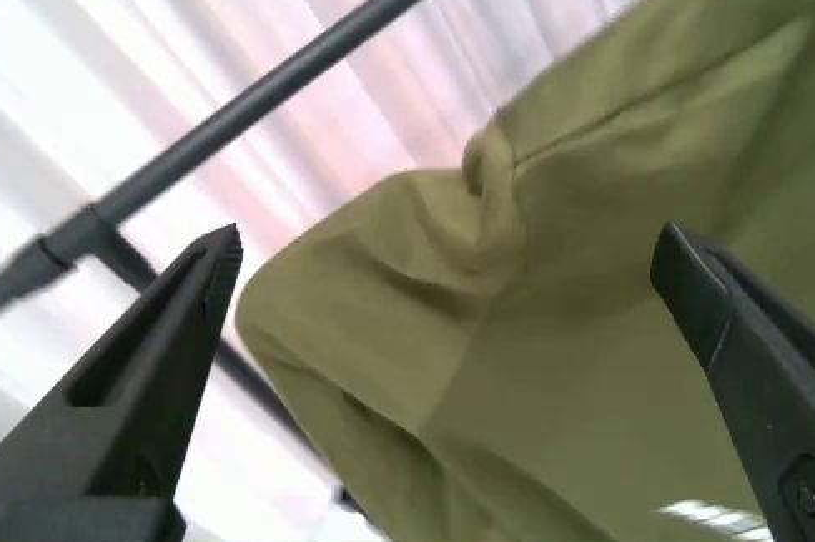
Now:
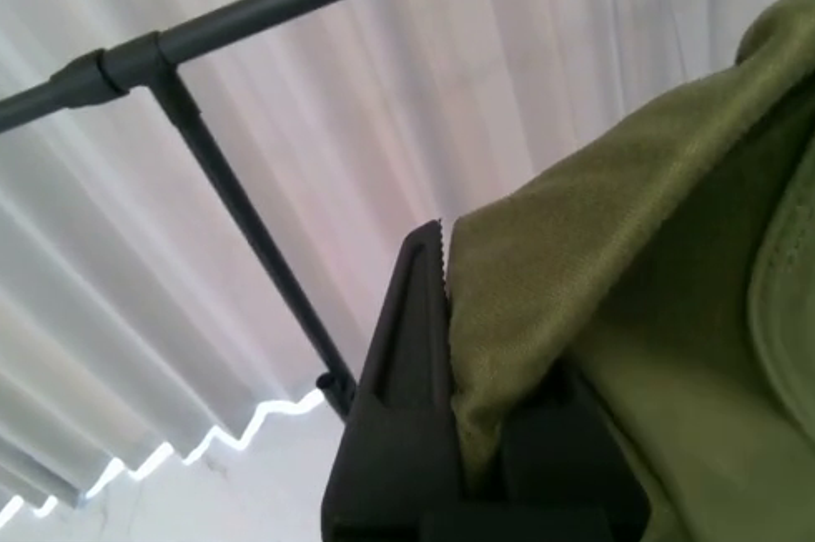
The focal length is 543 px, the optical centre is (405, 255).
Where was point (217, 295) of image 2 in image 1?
[199, 465]
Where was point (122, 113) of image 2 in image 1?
[55, 312]
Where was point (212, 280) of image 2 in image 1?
[189, 451]
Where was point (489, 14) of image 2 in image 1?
[376, 115]
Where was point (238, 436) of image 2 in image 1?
out of view
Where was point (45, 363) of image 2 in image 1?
out of view
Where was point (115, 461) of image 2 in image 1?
out of view
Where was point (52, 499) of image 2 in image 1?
out of view
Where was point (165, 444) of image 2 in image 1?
out of view
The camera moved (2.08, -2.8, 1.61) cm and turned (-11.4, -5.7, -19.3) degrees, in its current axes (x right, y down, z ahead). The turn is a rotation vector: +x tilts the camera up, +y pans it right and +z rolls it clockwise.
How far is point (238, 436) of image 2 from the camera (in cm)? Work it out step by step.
Match in image 1: out of view, so can't triangulate
Estimated depth ≈ 152.7 cm
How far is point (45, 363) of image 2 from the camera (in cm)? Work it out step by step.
Match in image 1: out of view, so can't triangulate
Estimated depth ≈ 130.2 cm
